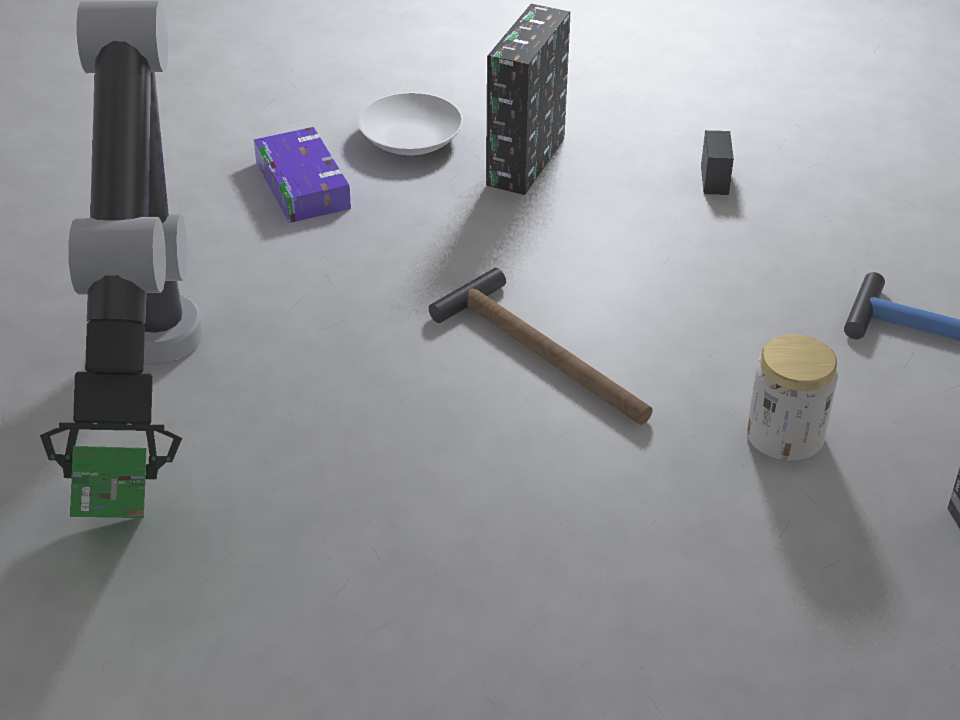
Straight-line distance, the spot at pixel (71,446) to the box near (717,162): 0.99 meters.
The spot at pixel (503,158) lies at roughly 2.12 meters from the camera.
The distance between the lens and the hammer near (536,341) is 1.87 meters.
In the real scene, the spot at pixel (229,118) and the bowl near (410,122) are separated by 0.27 meters, point to point.
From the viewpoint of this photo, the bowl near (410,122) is 2.28 meters away.
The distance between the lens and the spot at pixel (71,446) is 1.57 meters.
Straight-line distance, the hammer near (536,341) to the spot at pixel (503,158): 0.36 meters.
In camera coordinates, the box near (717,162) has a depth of 2.11 meters.
